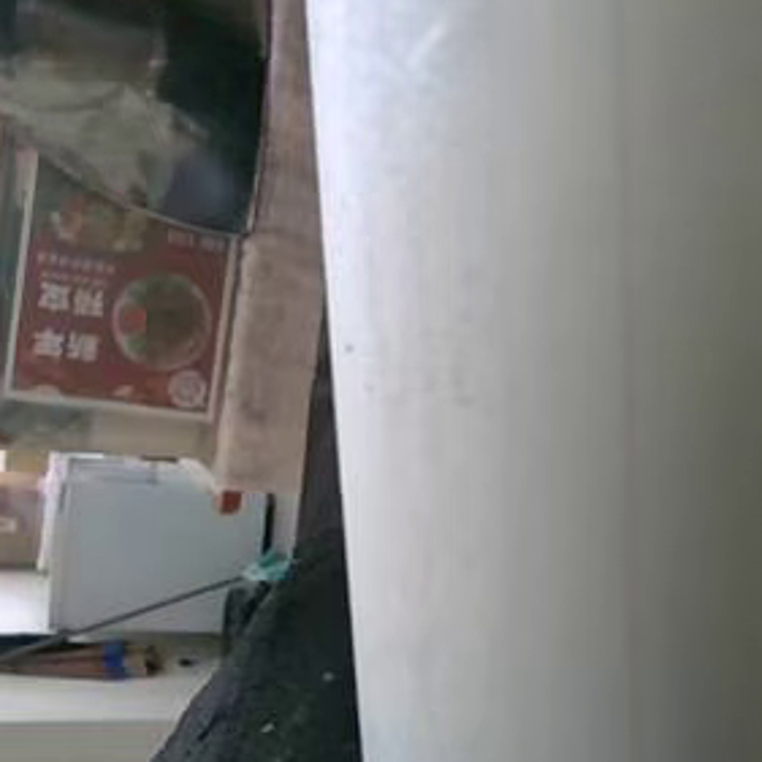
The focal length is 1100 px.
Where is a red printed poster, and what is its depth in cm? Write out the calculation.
Position in the image: (123, 288)
Edges: (21, 280), (223, 305)
Apparent size = sqrt((223 - 21)^2 + (305 - 280)^2) = 204 px
Physical size ≈ 16.7 cm
Depth = focal length * physical size / apparent size = 1100 * 16.7 / 204 = 90.0 cm
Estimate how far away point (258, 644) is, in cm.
6.8
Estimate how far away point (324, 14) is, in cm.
6.1
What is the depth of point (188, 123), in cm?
93.0
